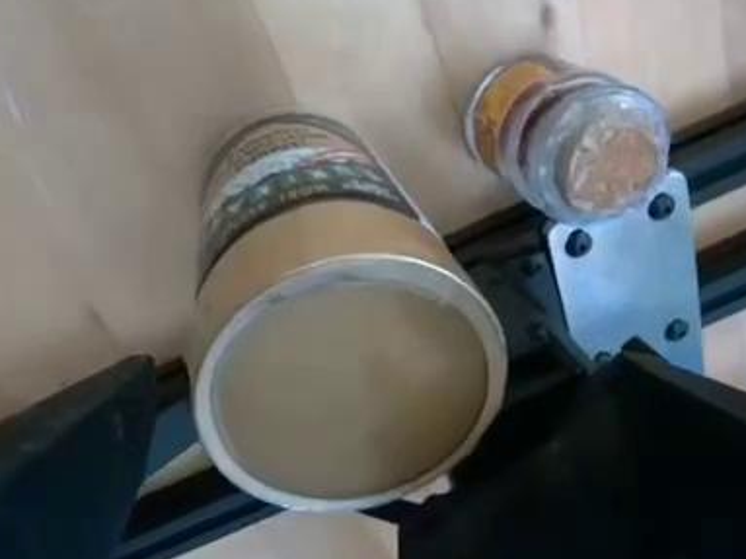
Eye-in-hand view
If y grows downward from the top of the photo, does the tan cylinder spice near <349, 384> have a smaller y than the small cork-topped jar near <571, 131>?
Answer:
no
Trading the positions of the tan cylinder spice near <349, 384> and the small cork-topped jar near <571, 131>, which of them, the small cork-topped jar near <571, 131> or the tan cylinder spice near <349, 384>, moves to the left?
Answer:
the small cork-topped jar
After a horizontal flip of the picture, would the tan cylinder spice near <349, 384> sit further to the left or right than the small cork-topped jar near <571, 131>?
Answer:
right
